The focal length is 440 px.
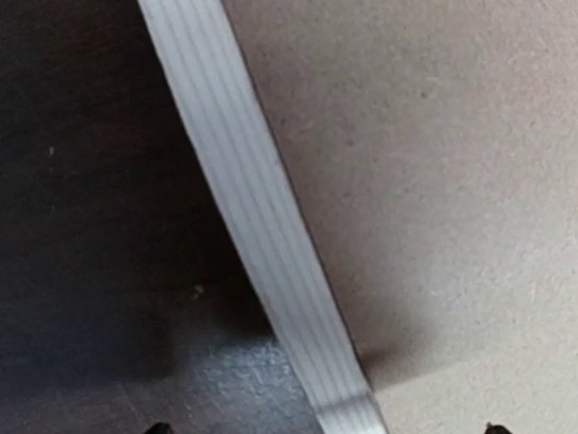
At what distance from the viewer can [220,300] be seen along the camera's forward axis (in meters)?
0.109

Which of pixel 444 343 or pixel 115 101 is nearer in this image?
pixel 115 101

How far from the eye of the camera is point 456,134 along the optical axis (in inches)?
4.18

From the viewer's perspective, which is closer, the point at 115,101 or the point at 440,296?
the point at 115,101

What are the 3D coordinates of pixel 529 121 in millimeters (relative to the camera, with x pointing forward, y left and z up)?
(107, -66, 27)

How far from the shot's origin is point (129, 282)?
106mm

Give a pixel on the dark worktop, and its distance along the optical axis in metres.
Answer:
(24, 224), 0.099 metres

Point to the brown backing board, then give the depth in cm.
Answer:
(524, 132), 10.8 cm

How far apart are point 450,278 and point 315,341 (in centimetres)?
4.1

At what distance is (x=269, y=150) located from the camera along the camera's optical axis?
0.102 meters

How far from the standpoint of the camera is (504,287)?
0.389 ft

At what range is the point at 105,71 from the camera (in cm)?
9.3

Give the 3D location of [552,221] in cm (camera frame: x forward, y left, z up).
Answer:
(11.5, -7.8, -0.1)

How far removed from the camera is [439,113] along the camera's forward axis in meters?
0.104

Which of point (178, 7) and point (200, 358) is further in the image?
point (200, 358)

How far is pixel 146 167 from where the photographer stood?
0.099 metres

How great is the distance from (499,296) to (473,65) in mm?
67

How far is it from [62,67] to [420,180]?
0.301 ft

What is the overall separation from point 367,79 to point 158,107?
1.94 inches
